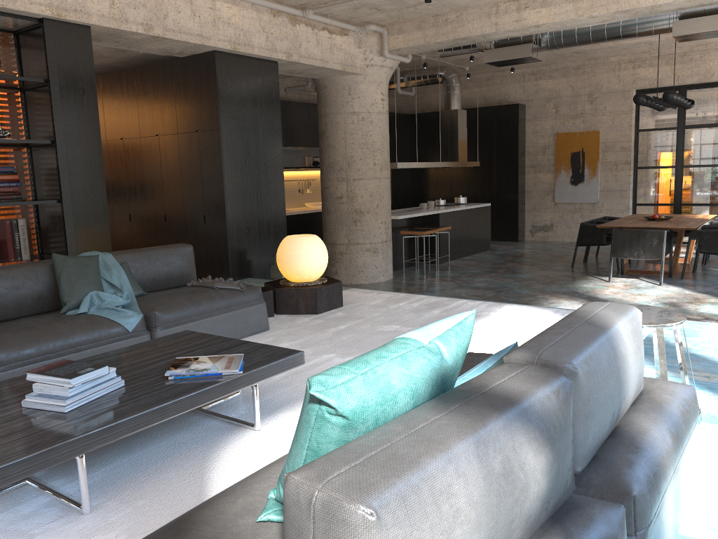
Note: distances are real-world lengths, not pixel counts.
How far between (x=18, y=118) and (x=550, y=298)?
6168mm

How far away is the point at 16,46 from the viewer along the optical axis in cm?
565

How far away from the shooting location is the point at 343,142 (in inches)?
356

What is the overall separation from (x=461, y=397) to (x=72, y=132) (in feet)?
17.0

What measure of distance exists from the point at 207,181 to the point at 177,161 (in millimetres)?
566

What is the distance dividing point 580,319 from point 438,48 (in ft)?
24.2

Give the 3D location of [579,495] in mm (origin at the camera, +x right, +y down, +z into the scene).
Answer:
(563, 576, 1588)

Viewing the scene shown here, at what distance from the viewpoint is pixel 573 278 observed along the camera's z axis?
913 cm

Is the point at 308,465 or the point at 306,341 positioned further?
the point at 306,341

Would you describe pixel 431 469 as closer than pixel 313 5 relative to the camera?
Yes

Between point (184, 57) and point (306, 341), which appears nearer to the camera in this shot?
point (306, 341)

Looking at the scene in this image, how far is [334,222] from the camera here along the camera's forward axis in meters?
9.32

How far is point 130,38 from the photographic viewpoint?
6118 millimetres

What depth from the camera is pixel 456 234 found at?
11.4 meters

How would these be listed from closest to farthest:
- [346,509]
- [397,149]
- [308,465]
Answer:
[346,509] < [308,465] < [397,149]

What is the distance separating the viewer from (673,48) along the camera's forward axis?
11.9 metres

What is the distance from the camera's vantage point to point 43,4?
513cm

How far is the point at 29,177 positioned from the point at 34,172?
0.18 ft

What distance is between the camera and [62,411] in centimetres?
237

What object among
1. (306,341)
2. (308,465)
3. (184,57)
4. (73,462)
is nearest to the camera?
(308,465)

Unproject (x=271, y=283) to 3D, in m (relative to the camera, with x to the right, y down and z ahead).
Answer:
(-0.78, 0.13, 5.54)

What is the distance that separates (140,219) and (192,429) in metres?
5.63

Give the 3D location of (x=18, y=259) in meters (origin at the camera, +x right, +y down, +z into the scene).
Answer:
(-2.96, -0.09, 5.41)
